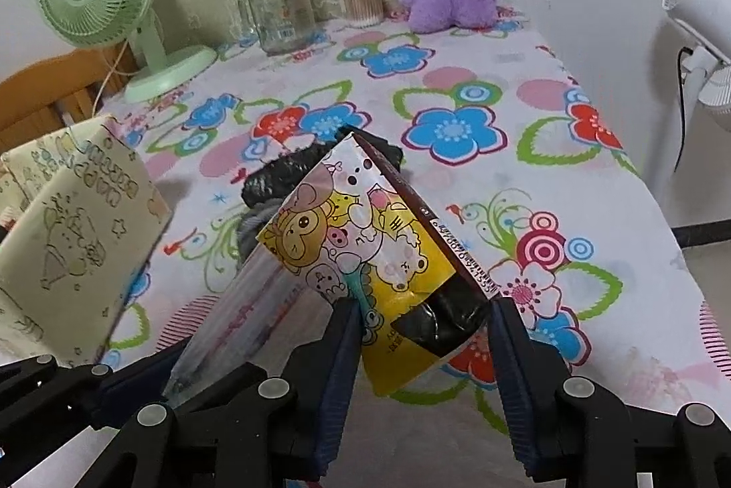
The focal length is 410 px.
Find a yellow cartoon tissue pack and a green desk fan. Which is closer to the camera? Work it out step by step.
Yellow cartoon tissue pack: pixel (355, 231), depth ~ 12.8 cm
Green desk fan: pixel (110, 7), depth ~ 38.4 cm
Comparison: 12.8 < 38.4
Answer: yellow cartoon tissue pack
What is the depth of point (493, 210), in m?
0.251
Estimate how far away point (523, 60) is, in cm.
41.7
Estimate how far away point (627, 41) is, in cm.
66.6
